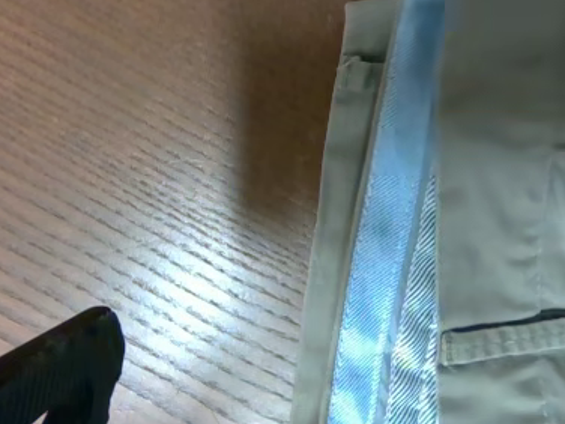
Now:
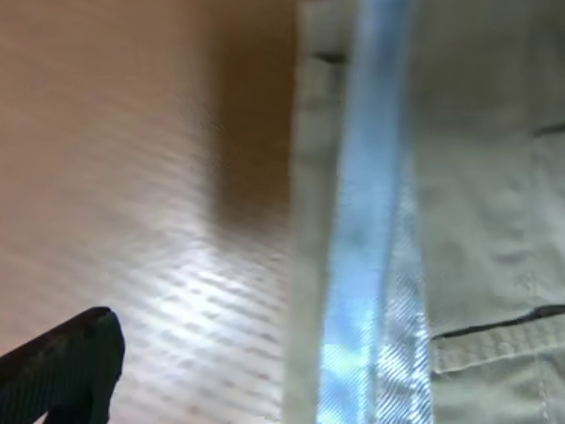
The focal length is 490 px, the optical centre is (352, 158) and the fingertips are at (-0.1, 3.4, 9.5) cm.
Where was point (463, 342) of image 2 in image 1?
[471, 338]
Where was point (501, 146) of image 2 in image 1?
[524, 157]
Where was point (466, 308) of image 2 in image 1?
[476, 306]
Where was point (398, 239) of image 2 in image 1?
[420, 234]
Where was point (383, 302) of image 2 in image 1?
[402, 293]
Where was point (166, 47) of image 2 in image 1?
[212, 35]
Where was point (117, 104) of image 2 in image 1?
[161, 85]
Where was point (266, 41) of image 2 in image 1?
[307, 36]
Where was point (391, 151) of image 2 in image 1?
[420, 149]
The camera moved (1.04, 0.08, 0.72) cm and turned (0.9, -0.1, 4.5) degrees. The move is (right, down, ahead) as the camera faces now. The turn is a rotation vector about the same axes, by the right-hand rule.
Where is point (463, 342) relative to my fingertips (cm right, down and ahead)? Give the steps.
In image 1: (471, 338)
Lens distortion: small
Corrected for the turn = (471, 338) rotated by (-0.9, 0.1, -4.5) degrees = (487, 337)
Disparity in x = 487 - 463 = 24 px
Pixels from centre = 487 - 352 = 135 px
Depth = (focal length × move right - pixels from centre × move ahead) / disparity = (490 × 1.04 - 135 × 0.72) / 24 = (509.6 - 97.2) / 24 = 412.4 / 24 = 17.2 cm
Right of the camera = (x - centre x) × depth / focal length = (463 - 352) × 17.2 / 490 = 3.9 cm
Down from the camera = (y - centre y) × depth / focal length = (342 - 158) × 17.2 / 490 = 6.5 cm
From the fingertips = (right, down, depth) - fingertips = (3.9, 6.5, 17.2) - (-0.1, 3.4, 9.5) = (4.0, 3.1, 7.7) cm
Between the fingers? no
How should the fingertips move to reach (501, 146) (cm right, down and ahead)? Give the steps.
In image 1: (524, 157)
Lens distortion: small
Corrected for the turn = (524, 157) rotated by (-0.9, 0.1, -4.5) degrees = (525, 151)
Disparity in x = 525 - 501 = 24 px
Pixels from centre = 525 - 352 = 173 px
Depth = (focal length × move right - pixels from centre × move ahead) / disparity = (490 × 1.04 - 173 × 0.72) / 24 = (509.6 - 124.56) / 24 = 385.04 / 24 = 16.0 cm
Right of the camera = (x - centre x) × depth / focal length = (501 - 352) × 16.0 / 490 = 4.9 cm
Down from the camera = (y - centre y) × depth / focal length = (146 - 158) × 16.0 / 490 = -0.4 cm
From the fingertips = (right, down, depth) - fingertips = (4.9, -0.4, 16.0) - (-0.1, 3.4, 9.5) = (5.0, -3.8, 6.5) cm
Between the fingers? no
